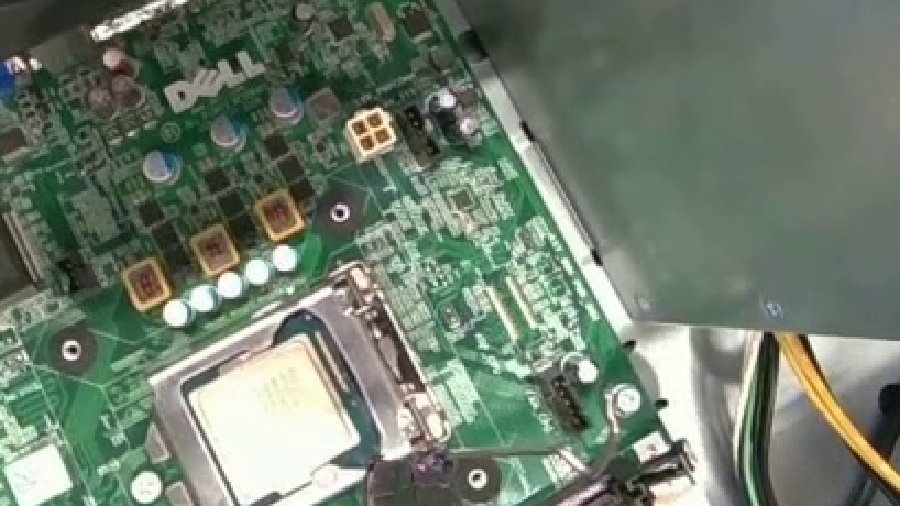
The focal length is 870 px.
[request] On the image's horizontal axis, does the green motherboard seen at 49,265 fall left or right of the cpu seen at 271,423?
[reply] left
[request] As seen in the frame, should the green motherboard seen at 49,265 be carried up or down to reach the cpu seen at 271,423?
[reply] down
[request] Does the width of the cpu seen at 271,423 fall short of 2 cm?
[reply] no
